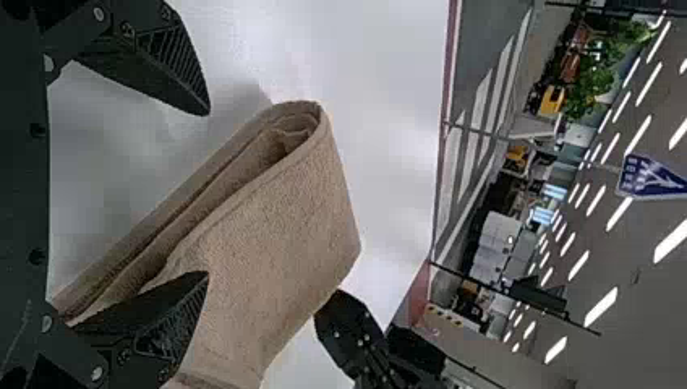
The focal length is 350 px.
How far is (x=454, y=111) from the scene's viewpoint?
363.3cm

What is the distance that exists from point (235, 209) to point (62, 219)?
8.1cm

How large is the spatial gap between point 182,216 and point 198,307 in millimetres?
55

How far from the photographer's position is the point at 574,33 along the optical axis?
28.352 feet

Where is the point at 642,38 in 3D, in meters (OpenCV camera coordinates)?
(7.052, -3.664, 8.204)

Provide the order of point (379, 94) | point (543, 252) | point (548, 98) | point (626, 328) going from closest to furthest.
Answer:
point (379, 94) < point (626, 328) < point (548, 98) < point (543, 252)

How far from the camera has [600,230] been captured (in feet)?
21.22

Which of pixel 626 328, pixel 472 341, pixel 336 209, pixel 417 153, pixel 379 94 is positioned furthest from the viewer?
pixel 472 341

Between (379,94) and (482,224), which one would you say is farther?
(482,224)

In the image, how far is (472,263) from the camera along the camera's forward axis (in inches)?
343.78

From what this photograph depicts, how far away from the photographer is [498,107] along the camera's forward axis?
18.428ft

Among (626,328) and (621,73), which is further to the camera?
(621,73)

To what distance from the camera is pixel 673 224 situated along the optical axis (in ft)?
14.66

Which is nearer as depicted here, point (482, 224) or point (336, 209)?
point (336, 209)

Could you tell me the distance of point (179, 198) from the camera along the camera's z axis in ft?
0.67

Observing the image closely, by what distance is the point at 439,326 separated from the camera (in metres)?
6.11

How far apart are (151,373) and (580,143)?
10979mm

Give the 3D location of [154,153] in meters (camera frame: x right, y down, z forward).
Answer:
(-0.102, -0.022, 0.189)

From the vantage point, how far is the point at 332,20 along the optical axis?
27.6 cm

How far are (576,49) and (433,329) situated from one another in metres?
7.74

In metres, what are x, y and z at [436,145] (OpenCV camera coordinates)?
(0.168, -0.087, 0.633)

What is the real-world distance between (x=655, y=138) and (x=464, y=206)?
11.647 ft

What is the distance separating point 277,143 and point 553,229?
32.376ft
